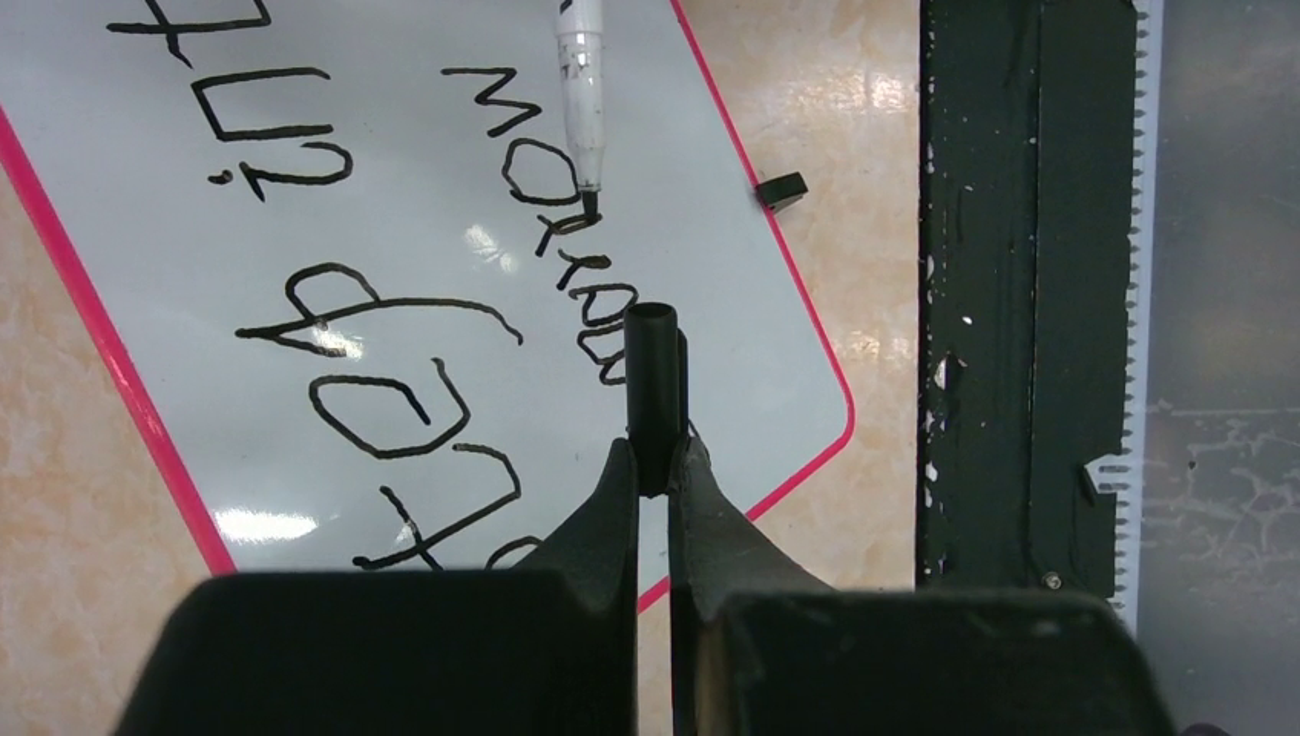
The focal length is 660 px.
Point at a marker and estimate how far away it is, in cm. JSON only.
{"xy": [580, 75], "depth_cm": 12.9}
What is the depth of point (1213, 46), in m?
0.373
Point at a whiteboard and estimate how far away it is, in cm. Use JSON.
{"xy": [285, 161], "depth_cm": 22.8}
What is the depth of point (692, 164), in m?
0.345
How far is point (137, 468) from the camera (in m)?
0.445
